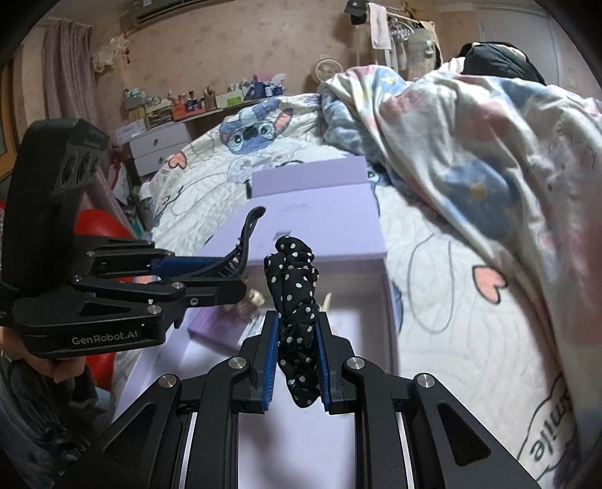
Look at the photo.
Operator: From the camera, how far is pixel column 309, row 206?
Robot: Around 0.325 m.
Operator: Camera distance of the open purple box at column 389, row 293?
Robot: Around 0.174 m.
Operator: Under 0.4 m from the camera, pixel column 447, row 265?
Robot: Yep.
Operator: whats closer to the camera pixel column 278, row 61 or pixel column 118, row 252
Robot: Pixel column 118, row 252.
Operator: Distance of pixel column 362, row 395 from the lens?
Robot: Around 0.063 m.
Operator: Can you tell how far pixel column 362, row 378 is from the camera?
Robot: Around 0.069 m.
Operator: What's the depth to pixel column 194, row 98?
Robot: Around 1.336 m.
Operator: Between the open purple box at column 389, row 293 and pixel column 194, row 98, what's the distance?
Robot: Around 1.904 m.
